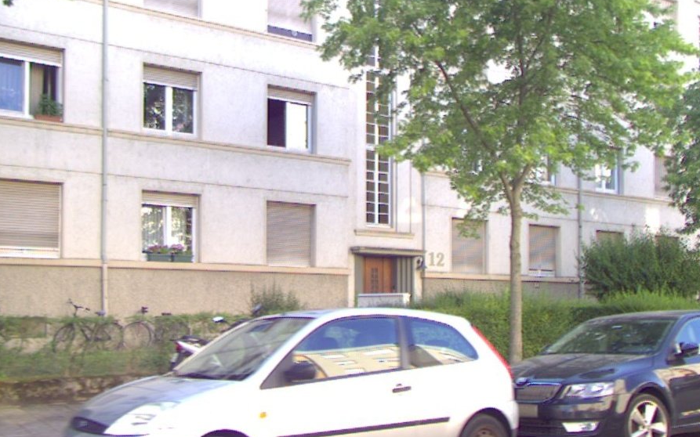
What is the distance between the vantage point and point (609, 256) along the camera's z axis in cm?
2321

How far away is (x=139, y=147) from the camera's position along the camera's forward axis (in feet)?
60.9

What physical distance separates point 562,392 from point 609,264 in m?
16.3

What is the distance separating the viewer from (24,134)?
16.8 m

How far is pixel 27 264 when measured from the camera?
16504 mm

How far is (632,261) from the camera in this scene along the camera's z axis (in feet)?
74.7

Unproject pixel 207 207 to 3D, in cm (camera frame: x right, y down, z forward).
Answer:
(-369, -27, 1957)

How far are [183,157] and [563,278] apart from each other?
48.7 ft

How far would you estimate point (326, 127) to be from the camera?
22195 millimetres

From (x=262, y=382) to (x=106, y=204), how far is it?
44.6 ft

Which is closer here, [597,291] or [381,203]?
[597,291]

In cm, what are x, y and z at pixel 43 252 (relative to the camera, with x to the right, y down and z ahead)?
(-704, 72, 1703)

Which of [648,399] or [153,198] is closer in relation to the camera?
[648,399]

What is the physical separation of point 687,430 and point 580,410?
145 cm

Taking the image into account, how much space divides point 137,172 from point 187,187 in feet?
4.58

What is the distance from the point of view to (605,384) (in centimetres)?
776

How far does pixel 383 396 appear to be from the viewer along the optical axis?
584 cm

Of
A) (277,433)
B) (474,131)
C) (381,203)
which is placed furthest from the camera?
(381,203)

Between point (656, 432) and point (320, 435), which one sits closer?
point (320, 435)

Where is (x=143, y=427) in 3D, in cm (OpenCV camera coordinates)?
(-139, 134, 498)

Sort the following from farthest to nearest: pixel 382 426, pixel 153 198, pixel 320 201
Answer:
pixel 320 201, pixel 153 198, pixel 382 426

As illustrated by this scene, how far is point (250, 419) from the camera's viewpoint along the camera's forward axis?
517 cm

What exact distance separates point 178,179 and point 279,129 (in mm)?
6651
